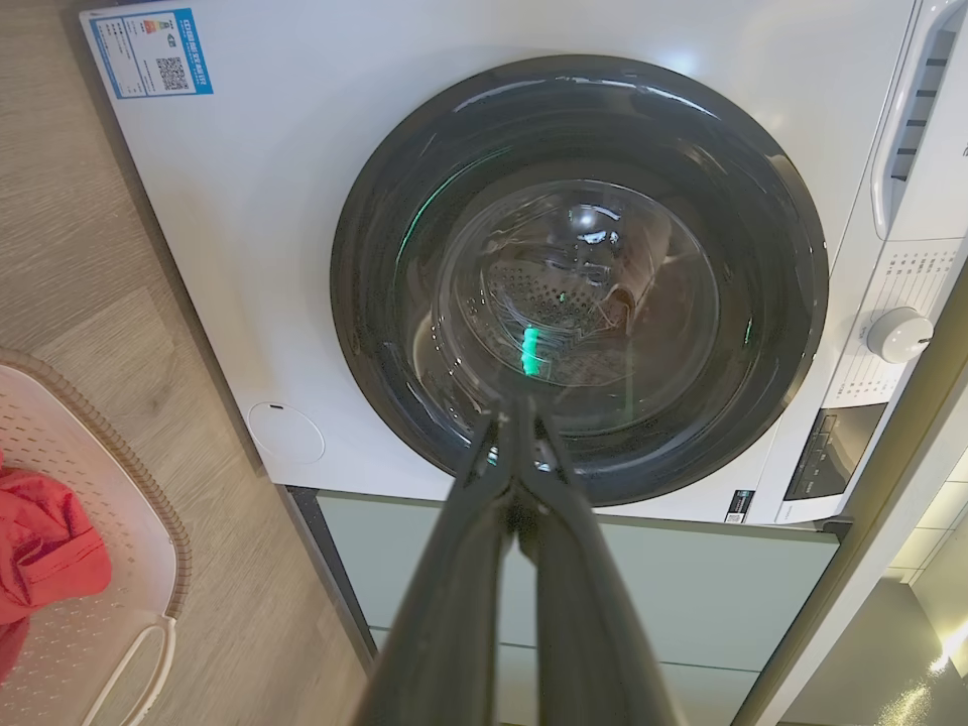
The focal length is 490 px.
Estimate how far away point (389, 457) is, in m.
0.67
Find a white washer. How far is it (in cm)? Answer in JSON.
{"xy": [263, 89], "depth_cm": 43.6}
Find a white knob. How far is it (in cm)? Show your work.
Location: (899, 334)
Opposite edges: (879, 355), (920, 315)
Span in the image = sqrt((920 - 879)^2 + (355 - 315)^2) = 57 px
Real span ≈ 5.1 cm
Distance = focal length * real span / span in the image = 490 * 5.1 / 57 = 43.8 cm
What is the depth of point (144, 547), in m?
0.42
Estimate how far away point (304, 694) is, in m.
0.92
